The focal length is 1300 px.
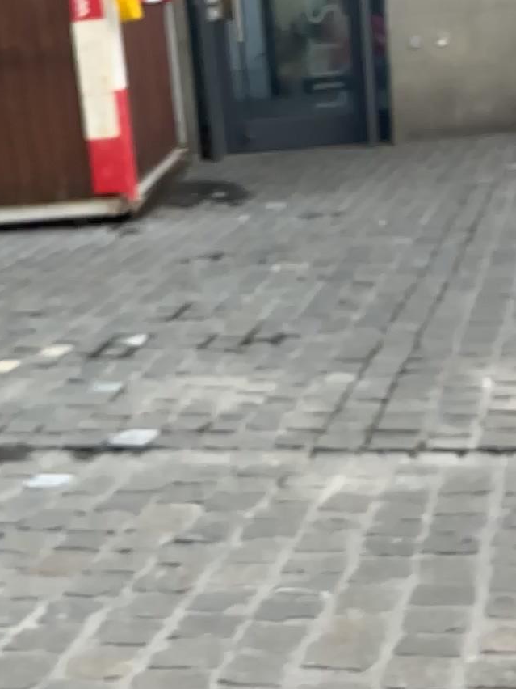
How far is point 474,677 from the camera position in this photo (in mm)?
1688

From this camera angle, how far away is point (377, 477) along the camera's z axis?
8.48ft

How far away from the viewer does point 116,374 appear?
3.58 metres

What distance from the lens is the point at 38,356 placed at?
12.6 ft

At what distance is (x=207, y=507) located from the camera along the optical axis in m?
2.48

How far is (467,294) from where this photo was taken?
13.4 feet

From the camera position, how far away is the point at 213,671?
1772 mm

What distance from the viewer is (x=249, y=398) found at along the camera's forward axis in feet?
10.7
